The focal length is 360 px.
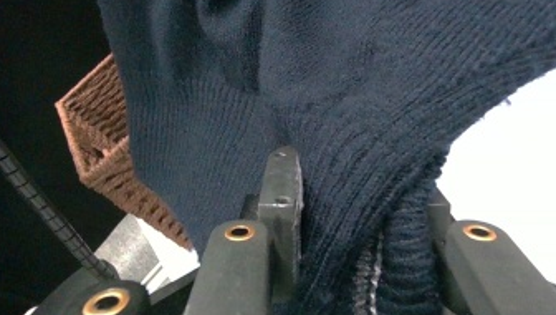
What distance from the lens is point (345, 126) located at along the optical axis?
0.284ft

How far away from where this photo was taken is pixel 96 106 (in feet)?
1.594

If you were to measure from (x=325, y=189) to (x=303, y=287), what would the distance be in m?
0.023

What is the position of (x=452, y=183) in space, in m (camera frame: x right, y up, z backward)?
(0.122, -0.018, -0.242)

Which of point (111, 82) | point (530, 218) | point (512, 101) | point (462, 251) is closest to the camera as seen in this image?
point (462, 251)

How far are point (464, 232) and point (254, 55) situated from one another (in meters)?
0.108

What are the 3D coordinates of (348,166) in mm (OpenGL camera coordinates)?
(16, -2, -81)

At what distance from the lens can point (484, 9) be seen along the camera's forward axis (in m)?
0.079

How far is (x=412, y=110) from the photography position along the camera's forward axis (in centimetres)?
7.8

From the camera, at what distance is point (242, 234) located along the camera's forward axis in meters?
0.072

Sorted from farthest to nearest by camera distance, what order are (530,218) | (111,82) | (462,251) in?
(111,82), (530,218), (462,251)

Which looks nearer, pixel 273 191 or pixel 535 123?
pixel 273 191

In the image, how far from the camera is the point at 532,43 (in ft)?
0.235

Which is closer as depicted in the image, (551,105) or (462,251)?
(462,251)

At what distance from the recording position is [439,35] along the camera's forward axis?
0.269 feet

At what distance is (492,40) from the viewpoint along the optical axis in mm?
75

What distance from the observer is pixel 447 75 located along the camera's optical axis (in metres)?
0.076

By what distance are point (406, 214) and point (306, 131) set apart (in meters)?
0.035

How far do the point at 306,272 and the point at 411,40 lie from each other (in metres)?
0.061

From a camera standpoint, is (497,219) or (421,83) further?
(497,219)

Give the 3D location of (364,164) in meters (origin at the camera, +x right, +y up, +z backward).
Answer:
(0.019, -0.002, -0.078)

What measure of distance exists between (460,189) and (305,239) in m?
0.192

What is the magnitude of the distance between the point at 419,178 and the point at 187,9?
0.137 meters
